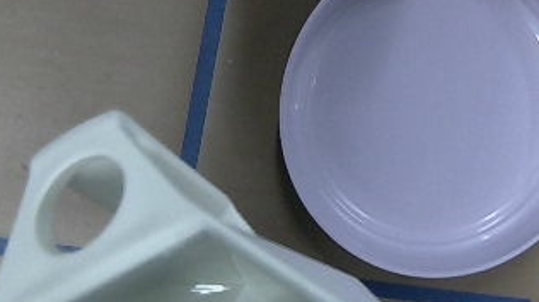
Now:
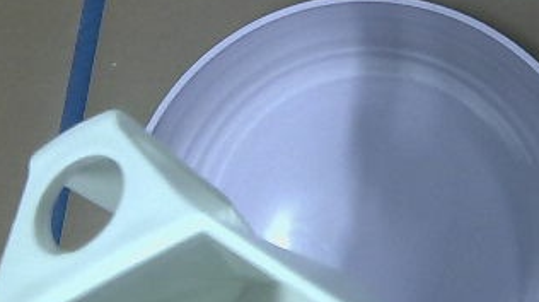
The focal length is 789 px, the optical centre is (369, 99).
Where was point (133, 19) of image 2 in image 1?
out of view
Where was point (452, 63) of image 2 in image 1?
out of view
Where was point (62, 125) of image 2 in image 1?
[206, 16]
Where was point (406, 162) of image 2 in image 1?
[466, 55]
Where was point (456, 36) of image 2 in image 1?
out of view
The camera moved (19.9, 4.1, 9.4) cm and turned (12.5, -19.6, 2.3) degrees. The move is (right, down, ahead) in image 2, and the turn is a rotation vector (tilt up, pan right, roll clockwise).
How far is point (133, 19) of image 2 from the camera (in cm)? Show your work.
In image 1: out of view, so can't triangulate
Depth by eye ≈ 35.2 cm
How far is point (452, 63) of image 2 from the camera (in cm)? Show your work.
In image 1: out of view, so can't triangulate
Depth by eye ≈ 32.1 cm
